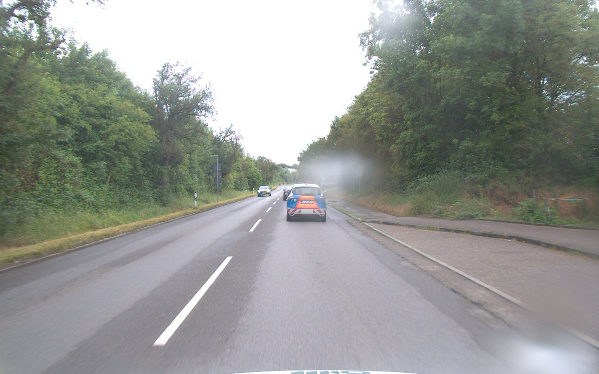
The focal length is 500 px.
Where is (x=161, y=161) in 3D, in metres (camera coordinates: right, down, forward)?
(-9.81, -1.47, 34.53)

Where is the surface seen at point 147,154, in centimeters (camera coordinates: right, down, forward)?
(-1039, -189, 3328)

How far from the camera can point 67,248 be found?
41.4ft

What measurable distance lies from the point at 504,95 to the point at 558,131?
4.58 meters

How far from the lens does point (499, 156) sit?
23476mm

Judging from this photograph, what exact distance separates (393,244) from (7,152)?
11.6 m

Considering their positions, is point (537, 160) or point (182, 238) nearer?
point (182, 238)

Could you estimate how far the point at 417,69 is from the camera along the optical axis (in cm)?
2325

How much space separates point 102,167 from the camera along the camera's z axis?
25.2m

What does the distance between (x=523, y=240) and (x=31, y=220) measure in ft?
49.6

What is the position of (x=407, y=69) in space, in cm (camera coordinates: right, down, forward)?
(478, -505, 2336)

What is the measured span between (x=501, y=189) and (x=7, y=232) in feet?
60.9

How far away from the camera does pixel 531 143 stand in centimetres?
2189

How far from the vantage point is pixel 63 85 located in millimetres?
26335

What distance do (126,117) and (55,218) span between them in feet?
31.0

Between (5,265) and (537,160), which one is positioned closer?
(5,265)

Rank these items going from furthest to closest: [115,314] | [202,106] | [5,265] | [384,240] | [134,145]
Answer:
[202,106]
[134,145]
[384,240]
[5,265]
[115,314]

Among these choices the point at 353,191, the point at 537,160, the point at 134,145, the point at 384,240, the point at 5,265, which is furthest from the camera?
the point at 353,191

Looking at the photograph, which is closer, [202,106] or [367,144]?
[202,106]

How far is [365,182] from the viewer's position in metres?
49.7

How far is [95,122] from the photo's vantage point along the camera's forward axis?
25.5m

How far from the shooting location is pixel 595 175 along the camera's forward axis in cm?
2148

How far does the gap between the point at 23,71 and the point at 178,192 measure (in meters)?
29.0
